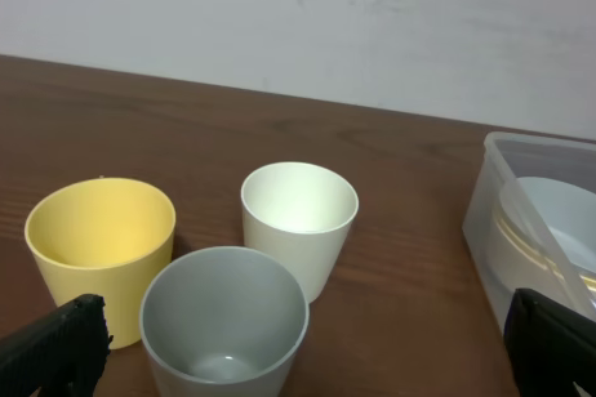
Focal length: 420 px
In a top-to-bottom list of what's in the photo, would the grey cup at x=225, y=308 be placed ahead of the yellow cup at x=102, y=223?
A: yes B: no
B: no
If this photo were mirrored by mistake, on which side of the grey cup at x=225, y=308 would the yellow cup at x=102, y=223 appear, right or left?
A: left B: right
B: right
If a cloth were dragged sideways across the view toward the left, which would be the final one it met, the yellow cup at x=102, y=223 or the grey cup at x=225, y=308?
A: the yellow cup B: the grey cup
A: the yellow cup
